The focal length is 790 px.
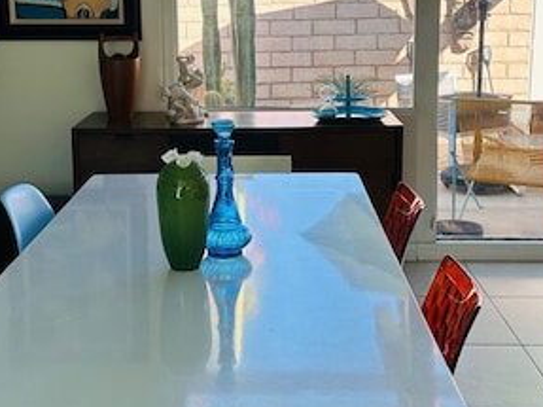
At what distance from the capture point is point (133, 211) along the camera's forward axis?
2.57 m

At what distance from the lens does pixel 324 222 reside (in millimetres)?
2420

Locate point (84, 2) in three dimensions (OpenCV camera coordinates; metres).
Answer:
(-0.94, -1.00, 3.88)

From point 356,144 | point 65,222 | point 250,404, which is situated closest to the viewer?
point 250,404

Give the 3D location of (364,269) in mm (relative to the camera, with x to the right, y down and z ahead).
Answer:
(232, 162, 2024)

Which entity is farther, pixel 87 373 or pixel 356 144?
pixel 356 144

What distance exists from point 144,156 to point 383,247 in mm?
1772

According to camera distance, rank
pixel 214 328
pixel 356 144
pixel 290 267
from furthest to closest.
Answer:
pixel 356 144
pixel 290 267
pixel 214 328

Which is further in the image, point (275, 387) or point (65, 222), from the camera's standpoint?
point (65, 222)

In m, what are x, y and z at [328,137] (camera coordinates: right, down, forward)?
(0.27, -0.31, 3.71)

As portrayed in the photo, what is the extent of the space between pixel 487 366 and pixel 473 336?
0.27 meters

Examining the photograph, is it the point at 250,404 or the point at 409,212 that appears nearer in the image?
the point at 250,404

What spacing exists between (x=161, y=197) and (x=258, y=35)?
2.35 metres

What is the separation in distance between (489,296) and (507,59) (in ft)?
4.10

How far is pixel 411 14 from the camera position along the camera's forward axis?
13.3 feet

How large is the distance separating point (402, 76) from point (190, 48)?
1.12 m

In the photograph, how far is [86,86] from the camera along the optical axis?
4006mm

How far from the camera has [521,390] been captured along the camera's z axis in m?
2.98

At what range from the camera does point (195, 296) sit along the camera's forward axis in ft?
6.09

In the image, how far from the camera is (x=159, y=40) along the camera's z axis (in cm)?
398

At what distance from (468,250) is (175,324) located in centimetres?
296

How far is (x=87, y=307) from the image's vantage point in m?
1.81

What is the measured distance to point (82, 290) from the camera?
1.90 m
